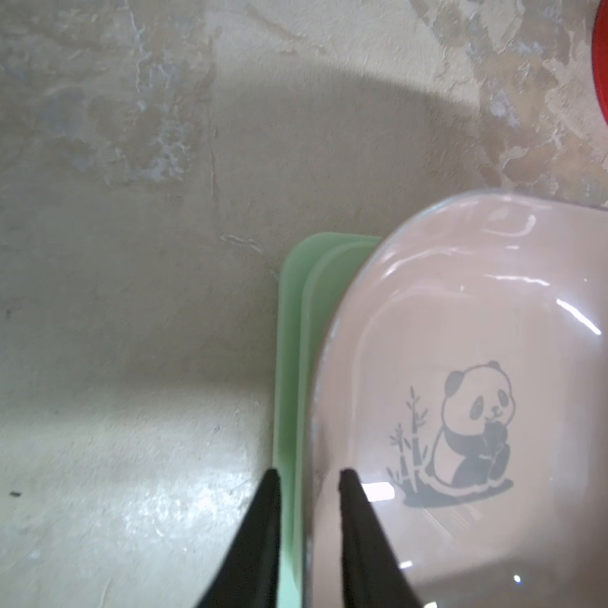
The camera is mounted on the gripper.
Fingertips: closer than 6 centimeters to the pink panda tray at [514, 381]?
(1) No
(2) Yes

1

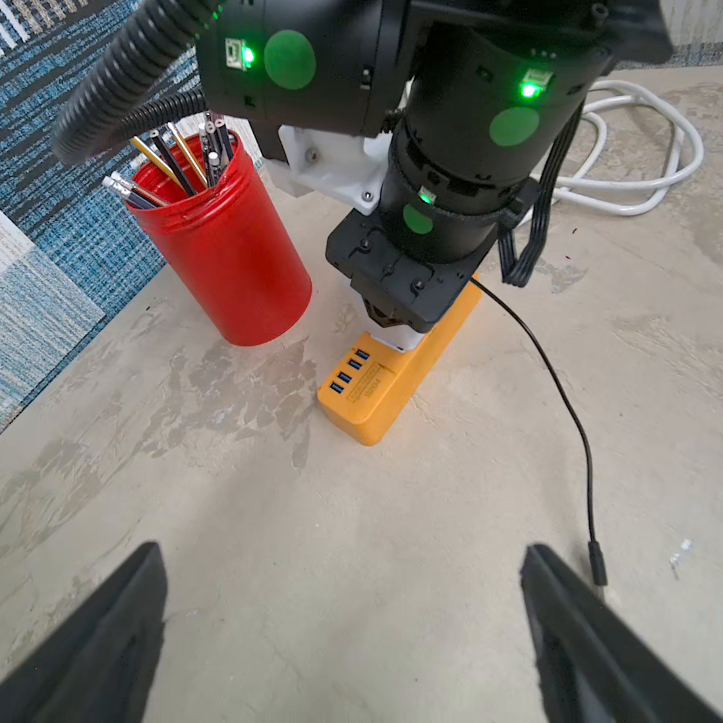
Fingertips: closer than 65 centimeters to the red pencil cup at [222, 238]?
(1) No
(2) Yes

2

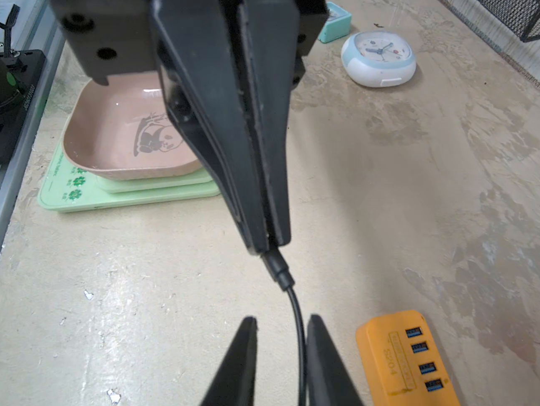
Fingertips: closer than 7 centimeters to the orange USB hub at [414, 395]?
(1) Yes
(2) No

2

